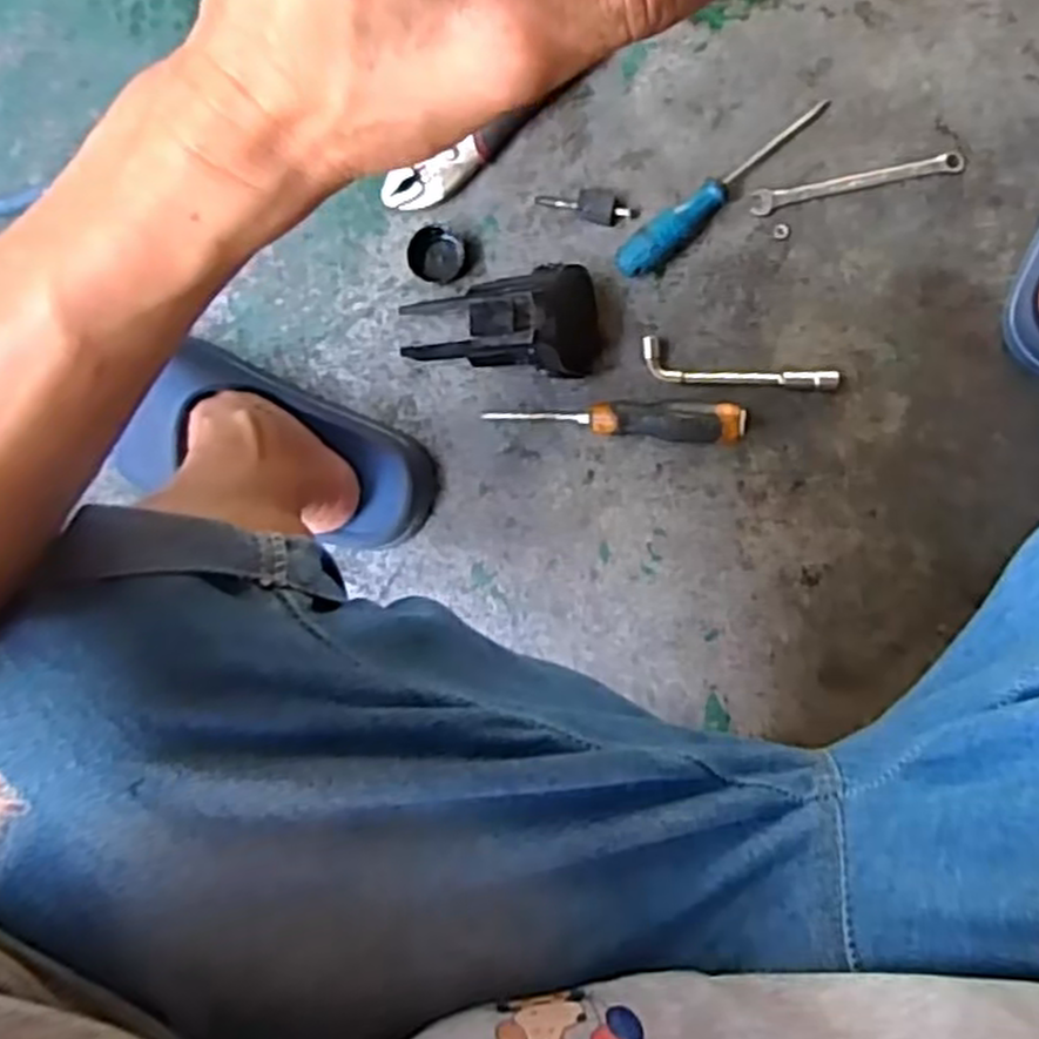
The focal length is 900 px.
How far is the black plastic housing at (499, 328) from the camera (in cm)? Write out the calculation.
Opposite edges: (401, 313), (599, 313)
Real size parallel to the image plane ≈ 14.6 cm
Apparent size = 599 - 401 = 198 px
Depth = focal length × real size / apparent size = 900 × 14.6 / 198 = 66.4 cm
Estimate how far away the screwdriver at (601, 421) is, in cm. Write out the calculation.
Opposite edges: (486, 419), (750, 419)
Real size parallel to the image plane ≈ 19.5 cm
Apparent size = 750 - 486 = 264 px
Depth = focal length × real size / apparent size = 900 × 19.5 / 264 = 66.5 cm
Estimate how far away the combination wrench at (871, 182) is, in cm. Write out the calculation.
Opposite edges: (751, 206), (966, 160)
Real size parallel to the image plane ≈ 16.4 cm
Apparent size = √((966 - 751)² + (206 - 160)²) = 220 px
Depth = focal length × real size / apparent size = 900 × 16.4 / 220 = 67.1 cm
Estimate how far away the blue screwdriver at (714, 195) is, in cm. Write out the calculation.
Opposite edges: (628, 279), (825, 101)
Real size parallel to the image plane ≈ 19.9 cm
Apparent size = √((825 - 628)² + (279 - 101)²) = 266 px
Depth = focal length × real size / apparent size = 900 × 19.9 / 266 = 67.3 cm
